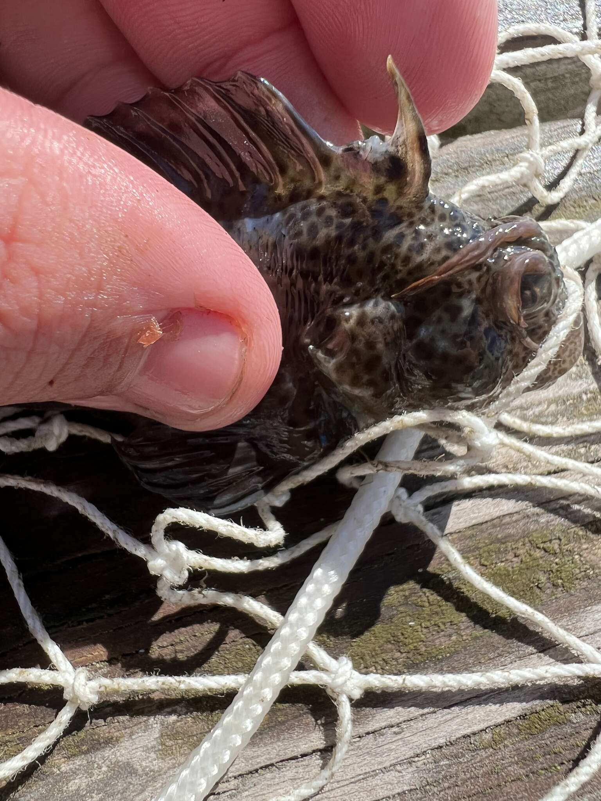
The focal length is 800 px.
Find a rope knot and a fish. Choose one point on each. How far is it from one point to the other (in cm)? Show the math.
Rope knot: pixel (170, 563), depth ≈ 7.6 cm
Fish: pixel (338, 281), depth ≈ 8.0 cm
Offset in the image plane ≈ 3.2 cm
Depth offset = 8.0 - 7.6 = 0.4 cm
Distance = √(offset in the image plane² + depth offset²) = √(3.2² + 0.4²) = 3.2 cm
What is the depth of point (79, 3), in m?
0.096
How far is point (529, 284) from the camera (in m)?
0.077
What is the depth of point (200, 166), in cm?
8.0
